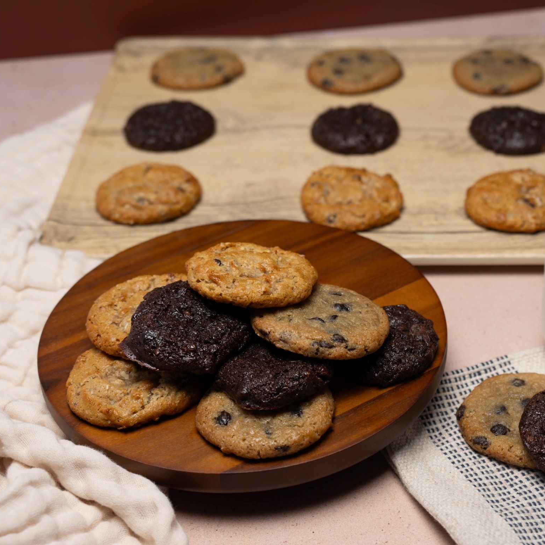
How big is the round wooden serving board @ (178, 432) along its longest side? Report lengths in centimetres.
22.2 centimetres.
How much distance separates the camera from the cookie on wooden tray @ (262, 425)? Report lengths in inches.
23.9 inches.
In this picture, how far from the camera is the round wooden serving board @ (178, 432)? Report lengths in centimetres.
62.3 centimetres.
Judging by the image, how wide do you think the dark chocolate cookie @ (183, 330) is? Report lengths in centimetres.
6.4 centimetres.
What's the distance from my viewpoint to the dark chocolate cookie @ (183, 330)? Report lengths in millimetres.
610 millimetres.
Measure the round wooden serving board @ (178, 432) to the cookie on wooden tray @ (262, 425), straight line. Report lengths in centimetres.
4.8 centimetres.
